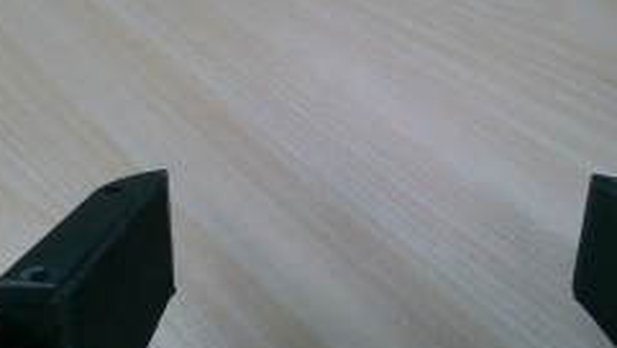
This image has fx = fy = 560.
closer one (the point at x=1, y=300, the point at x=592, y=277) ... the point at x=1, y=300
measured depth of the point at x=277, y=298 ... 134mm
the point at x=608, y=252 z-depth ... 88mm
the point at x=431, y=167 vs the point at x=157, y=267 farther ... the point at x=431, y=167
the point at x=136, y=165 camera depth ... 160mm
